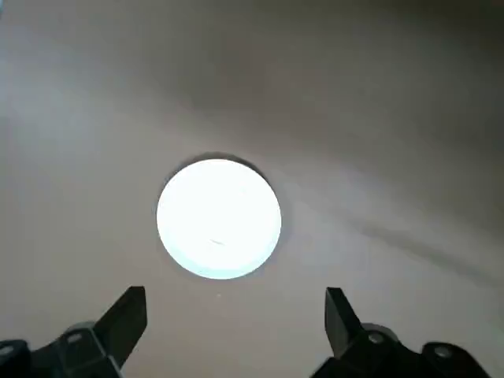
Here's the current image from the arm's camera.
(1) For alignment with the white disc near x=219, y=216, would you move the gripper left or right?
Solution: left
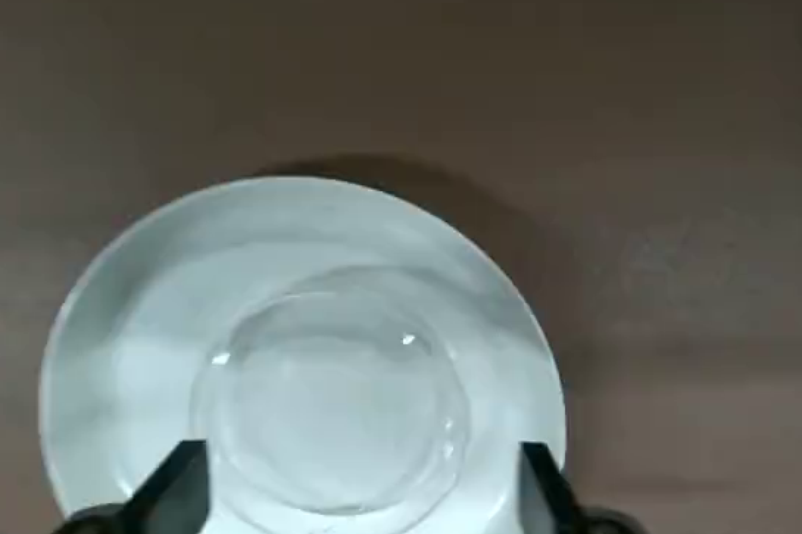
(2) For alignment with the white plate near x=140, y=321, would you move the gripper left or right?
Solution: left
